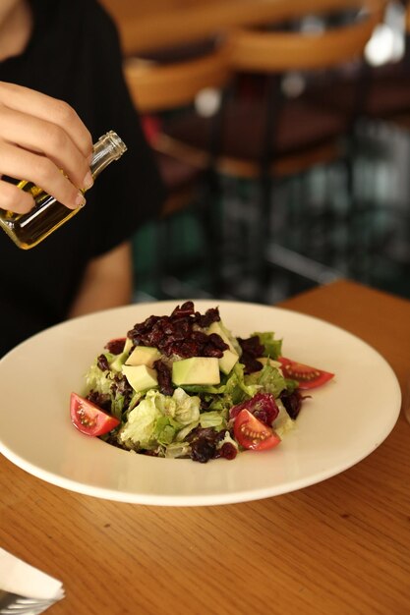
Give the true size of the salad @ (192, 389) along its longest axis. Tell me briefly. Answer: The real-world length of the salad @ (192, 389) comes to approximately 7.2 in.
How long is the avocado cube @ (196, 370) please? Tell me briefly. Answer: Based on the photo, the length of the avocado cube @ (196, 370) is estimated at 1.3 in.
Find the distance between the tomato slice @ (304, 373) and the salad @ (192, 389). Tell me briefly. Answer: The Euclidean distance from the tomato slice @ (304, 373) to the salad @ (192, 389) measures 4.0 in.
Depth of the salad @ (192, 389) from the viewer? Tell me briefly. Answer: The salad @ (192, 389) appears at a camera distance of 38.5 in.
